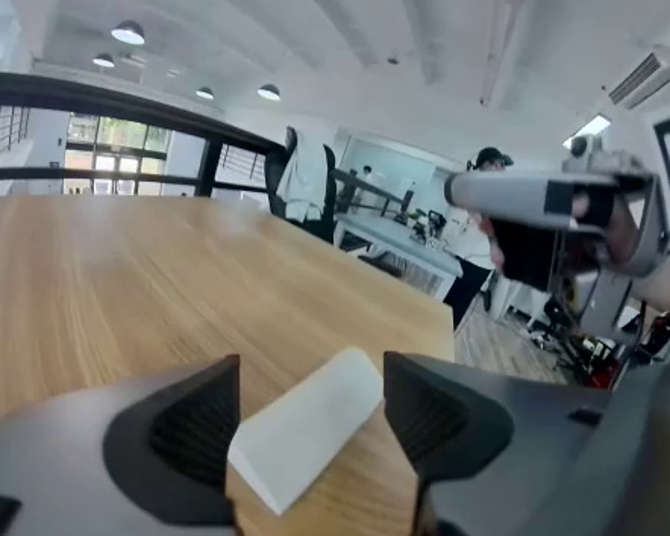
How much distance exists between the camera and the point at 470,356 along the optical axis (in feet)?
6.690

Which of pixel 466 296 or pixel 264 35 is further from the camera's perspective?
pixel 264 35

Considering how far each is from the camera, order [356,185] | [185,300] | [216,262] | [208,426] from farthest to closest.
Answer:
[356,185], [216,262], [185,300], [208,426]

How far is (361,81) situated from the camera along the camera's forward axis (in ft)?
12.625

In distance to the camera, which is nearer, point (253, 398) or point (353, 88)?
point (253, 398)

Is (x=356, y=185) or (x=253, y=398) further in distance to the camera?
(x=356, y=185)

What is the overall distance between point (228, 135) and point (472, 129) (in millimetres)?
4446

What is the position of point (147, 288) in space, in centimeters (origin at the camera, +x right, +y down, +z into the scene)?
(-22.9, 3.0, 23.0)

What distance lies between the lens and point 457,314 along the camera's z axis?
1.619m

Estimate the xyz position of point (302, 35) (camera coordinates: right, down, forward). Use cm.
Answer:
(-50.0, -439.6, 305.0)

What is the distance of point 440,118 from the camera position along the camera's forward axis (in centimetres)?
358.8

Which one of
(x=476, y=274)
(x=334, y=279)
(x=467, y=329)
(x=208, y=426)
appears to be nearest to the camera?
(x=208, y=426)

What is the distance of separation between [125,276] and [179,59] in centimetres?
662.0

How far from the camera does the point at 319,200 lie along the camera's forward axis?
104.6cm

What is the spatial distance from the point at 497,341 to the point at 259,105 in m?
6.804

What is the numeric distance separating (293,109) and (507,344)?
594.6cm

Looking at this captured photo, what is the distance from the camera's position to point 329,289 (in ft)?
1.408

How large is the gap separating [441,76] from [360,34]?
5.487 ft

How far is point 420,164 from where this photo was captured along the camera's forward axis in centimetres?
442.6

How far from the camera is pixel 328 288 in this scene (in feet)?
1.421

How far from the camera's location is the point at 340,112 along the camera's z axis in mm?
4210

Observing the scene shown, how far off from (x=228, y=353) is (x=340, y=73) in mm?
5659

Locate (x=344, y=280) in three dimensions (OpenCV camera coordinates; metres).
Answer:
(0.022, 0.028, 0.496)
